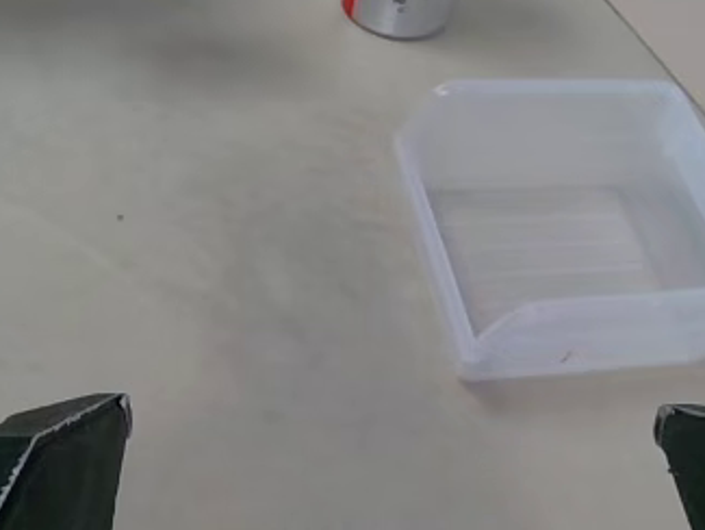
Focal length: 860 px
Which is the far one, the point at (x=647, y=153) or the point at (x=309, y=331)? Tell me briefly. The point at (x=647, y=153), I'd say.
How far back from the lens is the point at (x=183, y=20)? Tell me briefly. It's 15 inches away.
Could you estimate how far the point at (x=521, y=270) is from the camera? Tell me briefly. Somewhere near 12 inches.
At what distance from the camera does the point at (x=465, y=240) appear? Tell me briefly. About 12 inches from the camera.
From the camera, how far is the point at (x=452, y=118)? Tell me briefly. Approximately 13 inches.
